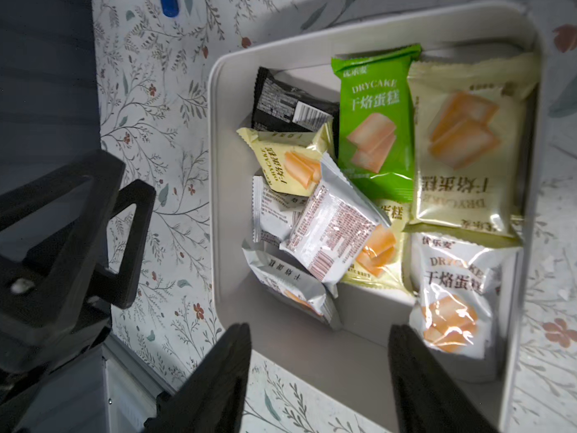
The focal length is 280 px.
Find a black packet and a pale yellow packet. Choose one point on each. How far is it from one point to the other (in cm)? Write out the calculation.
Black packet: at (288, 109), depth ≈ 20.1 cm
Pale yellow packet: at (288, 154), depth ≈ 18.5 cm
Difference across the image ≈ 3.2 cm
Depth difference = 20.1 − 18.5 = 1.6 cm
Distance = √(difference across the image² + depth difference²) = √(3.2² + 1.6²) = 3.6 cm
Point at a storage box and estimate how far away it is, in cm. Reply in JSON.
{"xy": [338, 360], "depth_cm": 18.6}
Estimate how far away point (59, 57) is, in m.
0.407
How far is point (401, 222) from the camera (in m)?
0.160
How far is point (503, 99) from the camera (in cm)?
11.6
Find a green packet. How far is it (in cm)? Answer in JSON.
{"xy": [377, 128], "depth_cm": 15.9}
